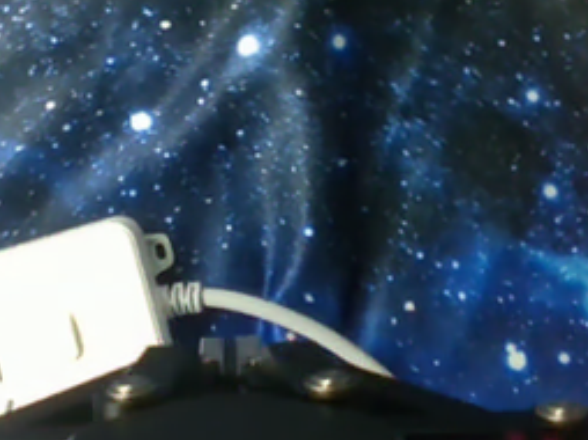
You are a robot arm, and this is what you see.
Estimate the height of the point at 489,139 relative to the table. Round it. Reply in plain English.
The point at 489,139 is 0 cm above the table.
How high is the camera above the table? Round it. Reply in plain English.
The lens's height over the table is 43 cm.
